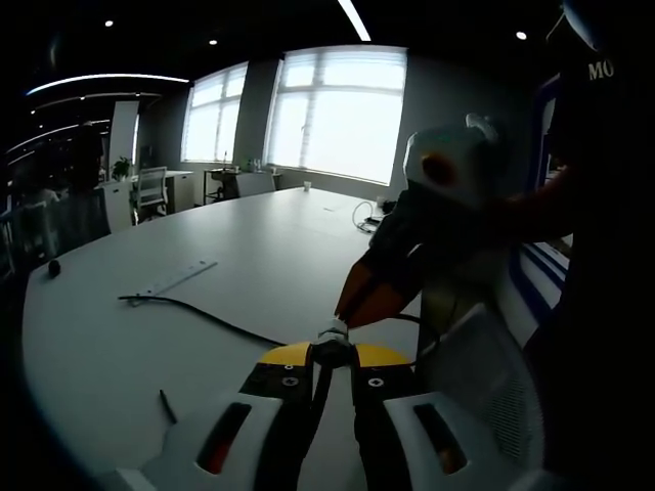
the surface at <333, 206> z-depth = 154 centimetres
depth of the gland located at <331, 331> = 12 centimetres
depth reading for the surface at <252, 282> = 53 centimetres
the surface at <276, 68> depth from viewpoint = 230 centimetres
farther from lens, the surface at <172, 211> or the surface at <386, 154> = The surface at <172, 211>
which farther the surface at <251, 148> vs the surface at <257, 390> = The surface at <251, 148>
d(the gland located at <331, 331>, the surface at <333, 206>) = 146 centimetres
